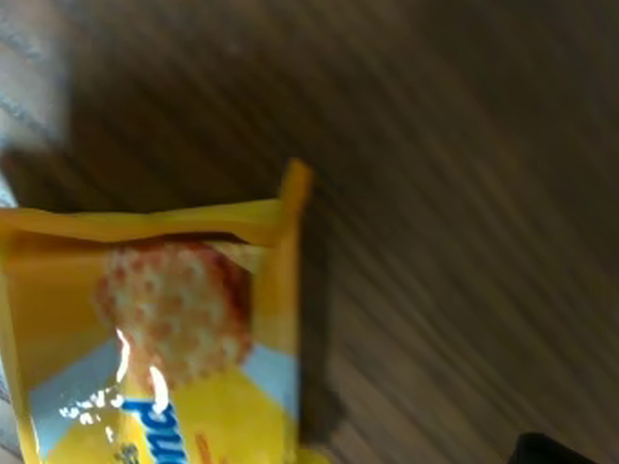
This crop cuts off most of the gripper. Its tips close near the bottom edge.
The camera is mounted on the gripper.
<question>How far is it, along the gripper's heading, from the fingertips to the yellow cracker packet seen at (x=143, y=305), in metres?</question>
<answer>0.011 metres.</answer>
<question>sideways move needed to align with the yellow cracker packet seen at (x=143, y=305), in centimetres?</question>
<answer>1.2 centimetres left.</answer>
